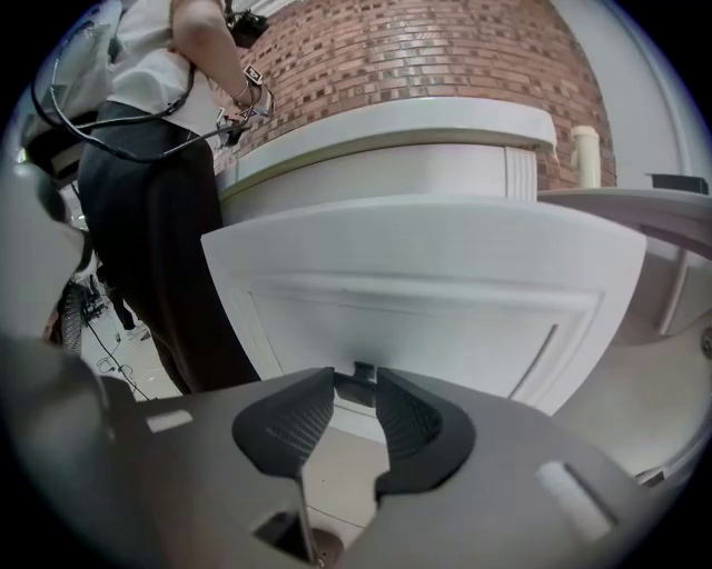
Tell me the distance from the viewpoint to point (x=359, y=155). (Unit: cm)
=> The depth of point (x=359, y=155) is 21 cm.
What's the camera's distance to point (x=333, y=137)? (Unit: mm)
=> The range from the camera to point (x=333, y=137) is 179 mm.
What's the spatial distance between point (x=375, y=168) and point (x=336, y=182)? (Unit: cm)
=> Taking depth into account, point (x=375, y=168) and point (x=336, y=182) are 6 cm apart.
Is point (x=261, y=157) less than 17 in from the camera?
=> Yes
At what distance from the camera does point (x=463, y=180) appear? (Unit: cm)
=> Point (x=463, y=180) lies at roughly 18 cm from the camera.
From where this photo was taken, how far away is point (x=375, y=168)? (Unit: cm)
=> From the lens, point (x=375, y=168) is about 21 cm away.
